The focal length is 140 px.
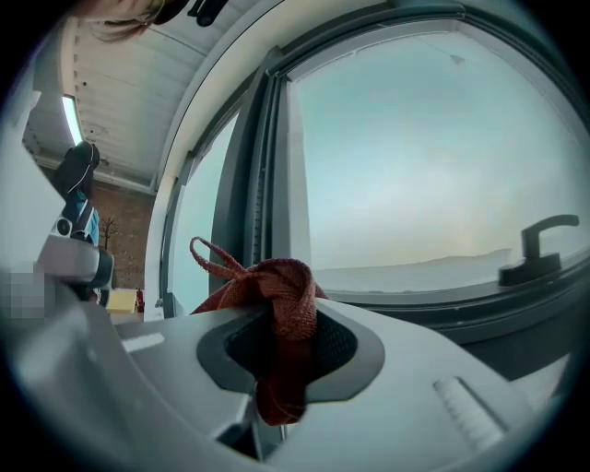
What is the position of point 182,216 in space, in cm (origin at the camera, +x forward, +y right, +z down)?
(121.4, -116.5, -15.7)

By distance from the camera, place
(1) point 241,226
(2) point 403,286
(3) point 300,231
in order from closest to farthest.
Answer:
(2) point 403,286 < (1) point 241,226 < (3) point 300,231

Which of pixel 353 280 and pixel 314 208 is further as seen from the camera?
pixel 314 208

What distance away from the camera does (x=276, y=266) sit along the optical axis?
90 millimetres

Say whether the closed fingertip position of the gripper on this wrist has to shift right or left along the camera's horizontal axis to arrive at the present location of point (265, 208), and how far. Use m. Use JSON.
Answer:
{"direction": "left", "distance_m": 0.048}

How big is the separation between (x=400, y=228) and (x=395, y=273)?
0.064 metres

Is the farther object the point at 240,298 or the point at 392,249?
the point at 392,249

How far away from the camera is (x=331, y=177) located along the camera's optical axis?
25.4 cm

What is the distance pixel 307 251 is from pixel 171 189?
9.994 ft

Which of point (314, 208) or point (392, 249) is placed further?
point (314, 208)

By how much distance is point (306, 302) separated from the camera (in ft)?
0.255

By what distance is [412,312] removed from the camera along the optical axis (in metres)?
0.102

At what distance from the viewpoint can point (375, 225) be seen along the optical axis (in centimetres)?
19.4

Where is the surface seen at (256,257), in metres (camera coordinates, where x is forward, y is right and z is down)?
(0.229, -0.065, 0.045)

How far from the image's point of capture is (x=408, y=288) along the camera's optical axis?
0.151 metres

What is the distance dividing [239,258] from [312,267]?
0.133m

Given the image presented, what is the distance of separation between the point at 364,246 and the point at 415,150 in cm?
18.0

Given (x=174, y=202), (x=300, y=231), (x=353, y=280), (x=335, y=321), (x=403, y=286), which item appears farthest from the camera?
(x=174, y=202)

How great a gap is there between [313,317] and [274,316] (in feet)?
0.084

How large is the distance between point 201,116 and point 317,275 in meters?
1.989

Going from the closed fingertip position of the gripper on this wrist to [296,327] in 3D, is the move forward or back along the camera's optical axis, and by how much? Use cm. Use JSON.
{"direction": "back", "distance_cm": 3.3}

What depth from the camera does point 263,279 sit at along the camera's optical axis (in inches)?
3.44

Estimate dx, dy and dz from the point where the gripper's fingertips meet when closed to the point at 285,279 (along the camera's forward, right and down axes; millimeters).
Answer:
(-20, 1, -22)

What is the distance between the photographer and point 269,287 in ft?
0.278

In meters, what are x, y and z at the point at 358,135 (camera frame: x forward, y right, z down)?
(0.229, 0.124, -0.190)

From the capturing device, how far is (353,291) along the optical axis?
0.645 ft

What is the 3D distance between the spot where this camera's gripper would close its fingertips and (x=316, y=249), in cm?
15.2
